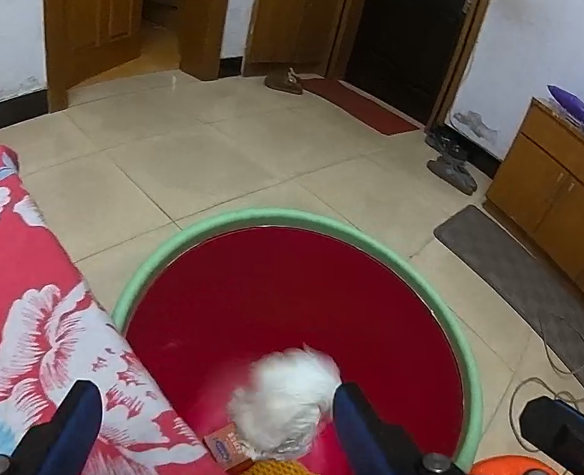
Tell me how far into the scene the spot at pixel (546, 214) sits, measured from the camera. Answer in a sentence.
Along the camera's viewing axis, the spot at pixel (546, 214) is 1.43 metres out.
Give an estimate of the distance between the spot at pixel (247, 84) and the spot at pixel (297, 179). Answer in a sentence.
The vector from the spot at pixel (247, 84) to the spot at pixel (297, 179) has a length of 1.02 metres.
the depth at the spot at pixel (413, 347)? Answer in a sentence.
From the look of it, the spot at pixel (413, 347) is 0.29 metres from the camera.
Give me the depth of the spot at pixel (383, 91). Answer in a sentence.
The spot at pixel (383, 91) has a depth from the camera of 2.53 metres.
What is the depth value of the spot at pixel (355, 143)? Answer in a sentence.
The z-distance from the camera to the spot at pixel (355, 143) is 1.82 metres.
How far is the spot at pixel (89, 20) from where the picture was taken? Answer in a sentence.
The spot at pixel (89, 20) lies at roughly 1.61 metres from the camera.
